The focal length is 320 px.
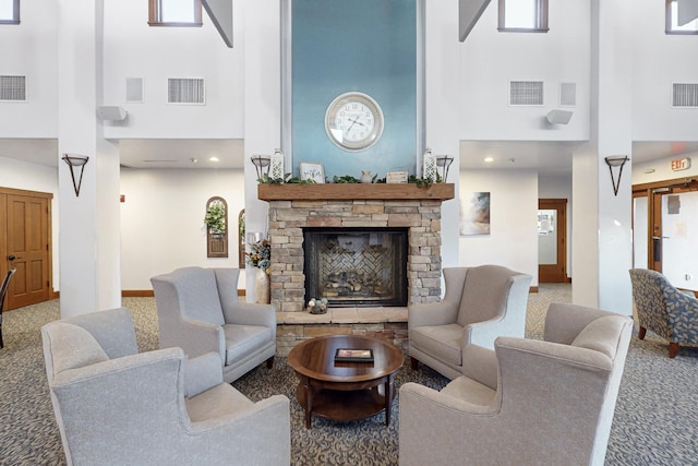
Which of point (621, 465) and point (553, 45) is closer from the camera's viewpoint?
point (621, 465)

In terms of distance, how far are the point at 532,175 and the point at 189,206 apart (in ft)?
22.6

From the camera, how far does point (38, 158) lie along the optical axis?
5.55 m

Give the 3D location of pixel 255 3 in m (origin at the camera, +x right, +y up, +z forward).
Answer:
(-1.18, 2.91, 4.10)

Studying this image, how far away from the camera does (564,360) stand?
43.3 inches

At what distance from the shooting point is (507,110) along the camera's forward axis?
450 centimetres

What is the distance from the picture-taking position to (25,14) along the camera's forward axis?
4.23 m

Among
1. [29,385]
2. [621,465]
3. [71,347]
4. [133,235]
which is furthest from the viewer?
[133,235]

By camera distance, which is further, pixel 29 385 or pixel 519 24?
pixel 519 24

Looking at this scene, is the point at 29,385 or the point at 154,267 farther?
the point at 154,267

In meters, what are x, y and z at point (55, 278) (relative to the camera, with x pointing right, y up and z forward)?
(-5.71, -0.89, 6.28)

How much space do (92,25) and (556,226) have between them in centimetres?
916

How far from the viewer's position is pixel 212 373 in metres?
1.87

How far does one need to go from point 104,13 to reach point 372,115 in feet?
12.6

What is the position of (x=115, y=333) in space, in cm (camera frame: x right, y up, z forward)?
(-118, -51, 163)

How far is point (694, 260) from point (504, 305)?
231 inches

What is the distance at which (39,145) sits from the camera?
4715mm

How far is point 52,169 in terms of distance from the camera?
6.21 meters

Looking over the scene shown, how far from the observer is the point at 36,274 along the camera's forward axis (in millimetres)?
5906

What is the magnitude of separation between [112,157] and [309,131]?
2.88m

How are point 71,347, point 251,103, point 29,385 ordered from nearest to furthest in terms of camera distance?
point 71,347
point 29,385
point 251,103

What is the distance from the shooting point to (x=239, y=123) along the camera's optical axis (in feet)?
14.3

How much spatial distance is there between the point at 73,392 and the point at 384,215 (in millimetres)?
3077
